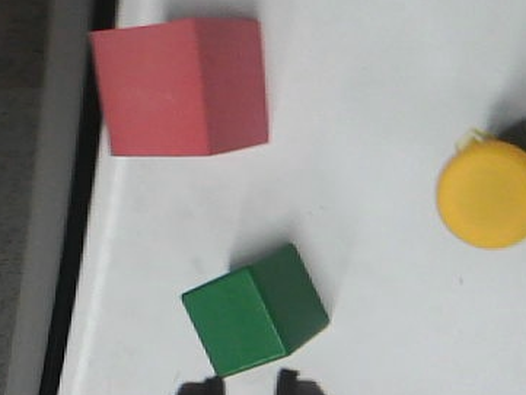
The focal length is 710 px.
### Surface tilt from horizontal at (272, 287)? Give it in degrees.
89 degrees.

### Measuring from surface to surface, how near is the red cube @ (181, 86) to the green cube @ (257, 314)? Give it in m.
0.053 m.

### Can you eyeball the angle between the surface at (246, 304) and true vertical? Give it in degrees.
89 degrees.

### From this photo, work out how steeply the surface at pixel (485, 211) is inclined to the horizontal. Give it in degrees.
3 degrees.

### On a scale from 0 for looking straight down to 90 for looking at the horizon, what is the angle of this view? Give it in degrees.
32 degrees.

